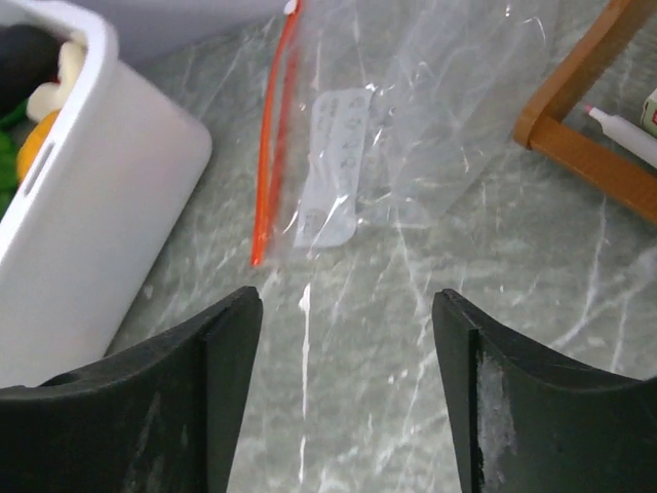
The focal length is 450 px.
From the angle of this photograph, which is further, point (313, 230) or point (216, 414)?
point (313, 230)

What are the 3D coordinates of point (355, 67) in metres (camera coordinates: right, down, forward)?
(0.024, -0.154, 0.381)

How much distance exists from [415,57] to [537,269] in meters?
0.196

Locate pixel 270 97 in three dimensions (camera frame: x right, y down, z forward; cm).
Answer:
(-5.1, -13.4, 40.3)

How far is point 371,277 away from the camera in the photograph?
1.085 ft

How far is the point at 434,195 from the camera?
0.320 meters

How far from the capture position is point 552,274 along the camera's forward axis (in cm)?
27.0

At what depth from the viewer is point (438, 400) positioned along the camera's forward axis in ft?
0.942

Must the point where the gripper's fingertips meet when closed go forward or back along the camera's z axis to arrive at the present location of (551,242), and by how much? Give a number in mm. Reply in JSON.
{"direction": "forward", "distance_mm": 125}

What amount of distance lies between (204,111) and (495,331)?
425 millimetres

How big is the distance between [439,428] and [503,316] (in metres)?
0.083

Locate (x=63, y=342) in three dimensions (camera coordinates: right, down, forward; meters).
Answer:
(-0.219, 0.080, 0.384)

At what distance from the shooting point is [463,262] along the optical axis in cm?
29.9

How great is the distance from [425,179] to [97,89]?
22.9 centimetres

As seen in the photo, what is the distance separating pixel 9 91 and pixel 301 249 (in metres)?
0.284

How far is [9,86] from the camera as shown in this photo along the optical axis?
39.5 cm

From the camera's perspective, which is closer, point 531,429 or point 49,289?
point 531,429

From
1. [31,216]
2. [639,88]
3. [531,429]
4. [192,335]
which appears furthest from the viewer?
[31,216]

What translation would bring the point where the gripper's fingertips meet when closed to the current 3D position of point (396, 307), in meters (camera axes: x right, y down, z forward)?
(0.043, 0.026, 0.166)

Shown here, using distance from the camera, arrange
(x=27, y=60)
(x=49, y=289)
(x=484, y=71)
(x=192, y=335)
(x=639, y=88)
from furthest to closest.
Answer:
(x=27, y=60), (x=49, y=289), (x=484, y=71), (x=639, y=88), (x=192, y=335)

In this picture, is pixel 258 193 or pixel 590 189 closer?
pixel 590 189

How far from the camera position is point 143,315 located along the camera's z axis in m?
0.436

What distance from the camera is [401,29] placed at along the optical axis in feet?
1.206

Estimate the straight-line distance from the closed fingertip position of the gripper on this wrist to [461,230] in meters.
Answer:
0.181

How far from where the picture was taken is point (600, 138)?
0.262m

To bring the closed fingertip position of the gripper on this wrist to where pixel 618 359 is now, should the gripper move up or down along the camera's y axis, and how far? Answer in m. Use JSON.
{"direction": "down", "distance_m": 0.047}

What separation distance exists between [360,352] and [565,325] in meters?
0.138
